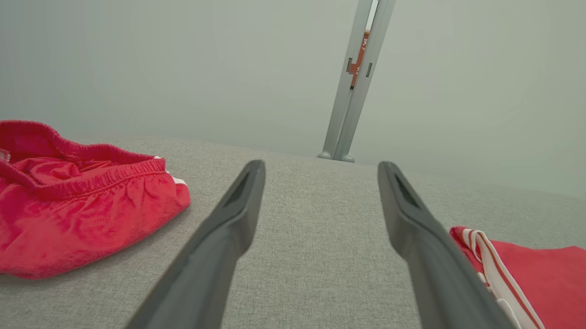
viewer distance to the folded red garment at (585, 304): 0.231 m
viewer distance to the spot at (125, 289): 0.220 m
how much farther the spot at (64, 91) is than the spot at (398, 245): 0.607 m
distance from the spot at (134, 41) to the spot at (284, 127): 0.394 m
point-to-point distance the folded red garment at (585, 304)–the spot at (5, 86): 1.097 m
